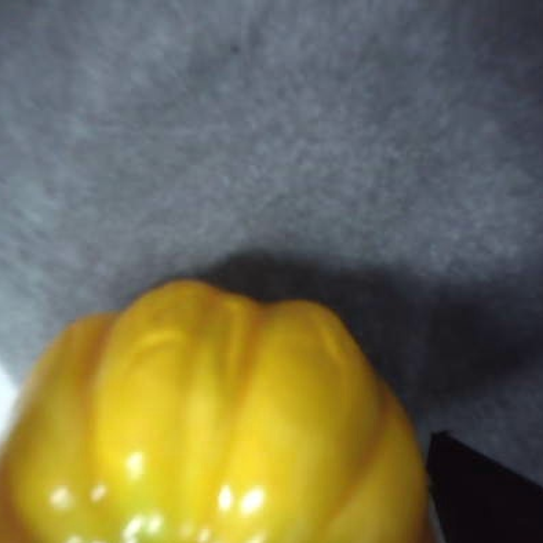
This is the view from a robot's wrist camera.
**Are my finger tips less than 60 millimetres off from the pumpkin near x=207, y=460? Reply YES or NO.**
YES

